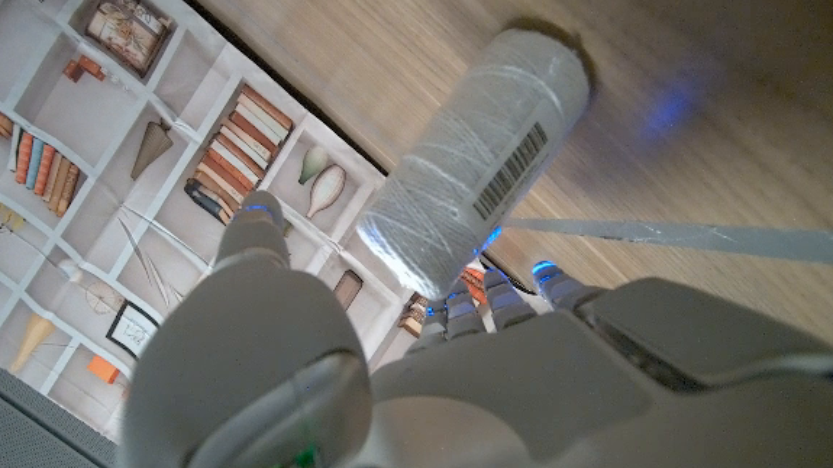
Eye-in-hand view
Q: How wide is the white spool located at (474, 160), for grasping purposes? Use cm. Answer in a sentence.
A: The white spool located at (474, 160) has a width of 4.7 cm.
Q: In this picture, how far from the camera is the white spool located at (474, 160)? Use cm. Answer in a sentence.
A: The camera is separated from the white spool located at (474, 160) by 12.0 cm.
